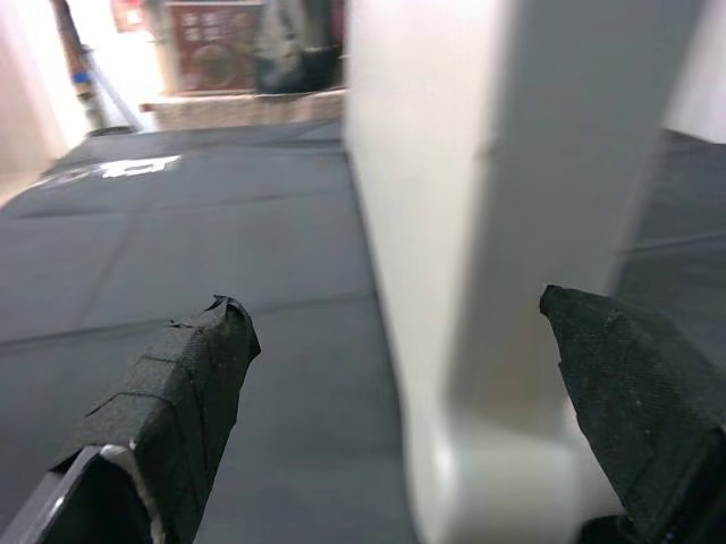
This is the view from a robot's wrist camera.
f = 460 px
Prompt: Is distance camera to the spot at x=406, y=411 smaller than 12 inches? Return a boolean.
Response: true

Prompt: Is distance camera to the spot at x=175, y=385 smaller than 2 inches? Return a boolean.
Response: false

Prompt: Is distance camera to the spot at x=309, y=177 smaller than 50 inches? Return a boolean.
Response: true

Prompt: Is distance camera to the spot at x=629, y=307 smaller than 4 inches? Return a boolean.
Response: true

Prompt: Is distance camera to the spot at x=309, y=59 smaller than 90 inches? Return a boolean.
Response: true

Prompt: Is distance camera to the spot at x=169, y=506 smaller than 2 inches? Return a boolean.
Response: false

